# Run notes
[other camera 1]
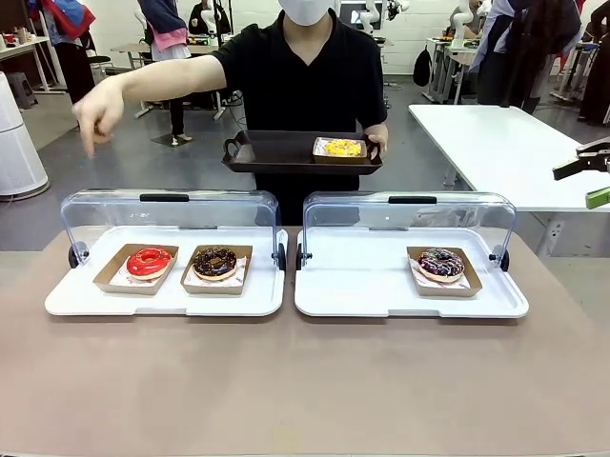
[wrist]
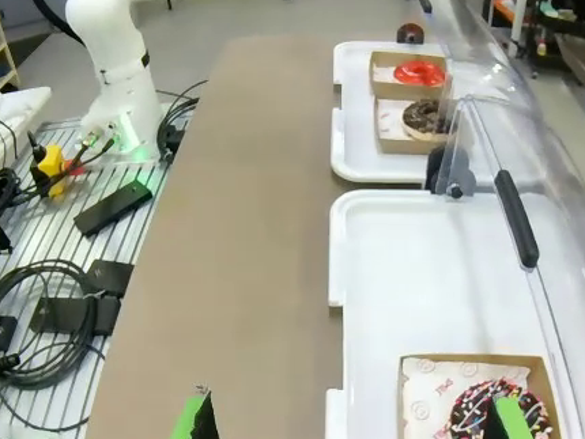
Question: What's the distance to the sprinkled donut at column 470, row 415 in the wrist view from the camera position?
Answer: around 39cm

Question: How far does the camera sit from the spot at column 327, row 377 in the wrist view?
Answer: around 46cm

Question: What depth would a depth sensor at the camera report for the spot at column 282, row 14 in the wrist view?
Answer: around 375cm

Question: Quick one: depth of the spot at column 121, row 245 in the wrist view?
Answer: around 84cm

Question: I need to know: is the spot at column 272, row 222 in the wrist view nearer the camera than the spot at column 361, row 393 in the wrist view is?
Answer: no

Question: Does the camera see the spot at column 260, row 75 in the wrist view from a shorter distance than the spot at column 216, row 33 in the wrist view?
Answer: yes

